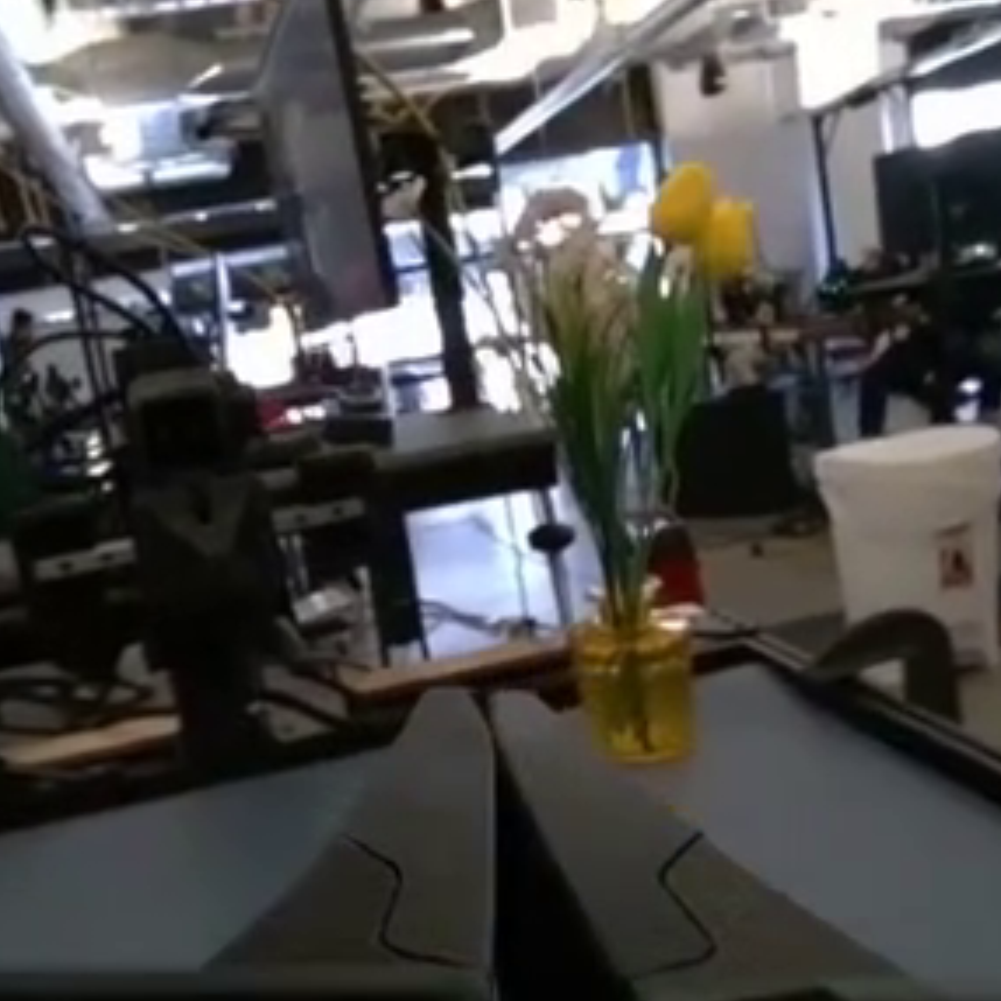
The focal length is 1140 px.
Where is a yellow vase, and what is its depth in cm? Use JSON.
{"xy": [628, 663], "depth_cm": 65.1}
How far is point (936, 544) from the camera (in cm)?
282.4
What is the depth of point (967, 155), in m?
3.888
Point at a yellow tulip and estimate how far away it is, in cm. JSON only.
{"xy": [691, 190], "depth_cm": 64.1}
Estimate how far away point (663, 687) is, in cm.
65.4
